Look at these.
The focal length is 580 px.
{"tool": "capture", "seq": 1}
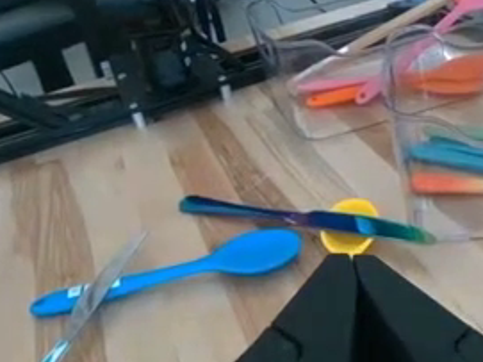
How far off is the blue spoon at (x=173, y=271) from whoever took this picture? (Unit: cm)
Roughly 42.8 centimeters
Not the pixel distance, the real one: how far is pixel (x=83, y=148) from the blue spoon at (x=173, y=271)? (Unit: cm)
Roughly 28.5 centimeters
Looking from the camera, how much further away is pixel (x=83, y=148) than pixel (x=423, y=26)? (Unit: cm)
Roughly 11.9 centimeters
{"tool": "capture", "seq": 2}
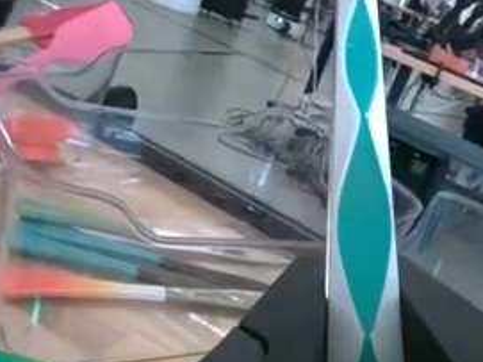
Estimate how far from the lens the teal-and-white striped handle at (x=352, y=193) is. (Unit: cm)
Roughly 9.2 centimeters
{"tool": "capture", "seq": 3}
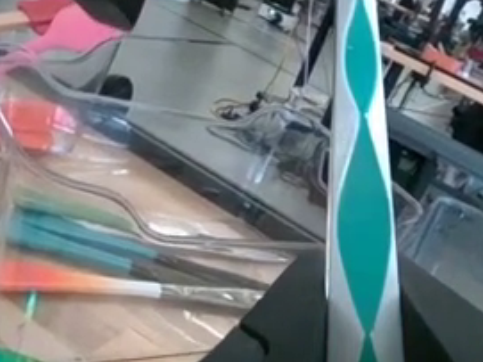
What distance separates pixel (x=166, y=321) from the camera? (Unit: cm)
Roughly 35.1 centimeters
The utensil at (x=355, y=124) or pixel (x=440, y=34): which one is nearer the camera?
The utensil at (x=355, y=124)
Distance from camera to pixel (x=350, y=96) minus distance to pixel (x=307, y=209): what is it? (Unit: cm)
Roughly -41.5 centimeters
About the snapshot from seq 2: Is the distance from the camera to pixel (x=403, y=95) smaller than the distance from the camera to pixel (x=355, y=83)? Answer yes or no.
No
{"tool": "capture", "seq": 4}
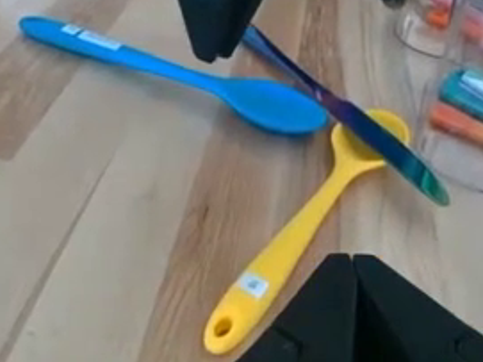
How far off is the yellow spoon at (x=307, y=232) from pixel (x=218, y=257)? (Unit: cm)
Roughly 4.4 centimeters
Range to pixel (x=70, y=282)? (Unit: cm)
Roughly 24.3 centimeters
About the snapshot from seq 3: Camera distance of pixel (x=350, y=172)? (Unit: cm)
Roughly 9.4 centimeters
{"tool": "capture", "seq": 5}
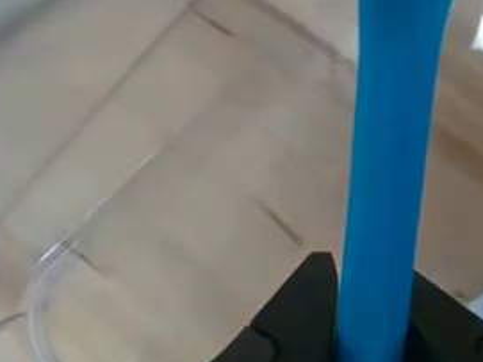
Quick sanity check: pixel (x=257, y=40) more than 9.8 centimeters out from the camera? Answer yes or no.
Yes
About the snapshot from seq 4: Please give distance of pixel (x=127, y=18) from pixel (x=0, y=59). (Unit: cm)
Roughly 10.1 centimeters
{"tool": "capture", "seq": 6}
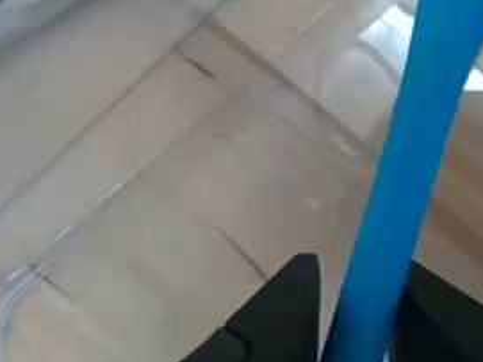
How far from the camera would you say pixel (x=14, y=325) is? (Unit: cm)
Roughly 19.0 centimeters
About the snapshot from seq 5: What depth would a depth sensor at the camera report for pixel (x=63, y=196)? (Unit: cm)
Roughly 18.2 centimeters
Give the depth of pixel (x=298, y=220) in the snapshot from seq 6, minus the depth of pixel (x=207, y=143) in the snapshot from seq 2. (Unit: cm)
-40.3 centimeters
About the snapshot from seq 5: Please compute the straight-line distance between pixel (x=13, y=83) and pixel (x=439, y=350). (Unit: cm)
Roughly 15.7 centimeters
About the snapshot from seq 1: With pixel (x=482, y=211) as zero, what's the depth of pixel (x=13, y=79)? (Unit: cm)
Roughly 49.6 centimeters
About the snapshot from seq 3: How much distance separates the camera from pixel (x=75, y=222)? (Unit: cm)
Roughly 40.3 centimeters
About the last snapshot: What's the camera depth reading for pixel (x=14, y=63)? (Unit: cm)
Roughly 18.2 centimeters
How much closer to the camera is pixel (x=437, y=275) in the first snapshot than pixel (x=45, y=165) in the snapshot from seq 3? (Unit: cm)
8.3 centimeters
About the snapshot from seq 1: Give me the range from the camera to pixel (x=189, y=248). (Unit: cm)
Roughly 46.9 centimeters
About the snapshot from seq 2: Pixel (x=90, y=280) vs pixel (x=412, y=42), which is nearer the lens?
Pixel (x=90, y=280)
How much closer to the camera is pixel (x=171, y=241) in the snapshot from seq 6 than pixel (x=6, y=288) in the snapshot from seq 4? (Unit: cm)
6.5 centimeters
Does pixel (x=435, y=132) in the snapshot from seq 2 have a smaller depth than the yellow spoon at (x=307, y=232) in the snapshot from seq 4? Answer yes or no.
No
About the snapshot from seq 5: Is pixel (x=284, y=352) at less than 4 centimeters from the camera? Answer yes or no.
No
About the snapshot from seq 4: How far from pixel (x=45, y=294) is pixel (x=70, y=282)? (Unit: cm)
Roughly 1.1 centimeters
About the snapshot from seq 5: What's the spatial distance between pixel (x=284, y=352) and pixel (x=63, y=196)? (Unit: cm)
Roughly 13.0 centimeters
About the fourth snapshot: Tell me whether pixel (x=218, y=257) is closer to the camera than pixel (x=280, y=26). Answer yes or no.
Yes
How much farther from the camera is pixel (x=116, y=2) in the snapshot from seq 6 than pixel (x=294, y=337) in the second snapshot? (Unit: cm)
9.8 centimeters
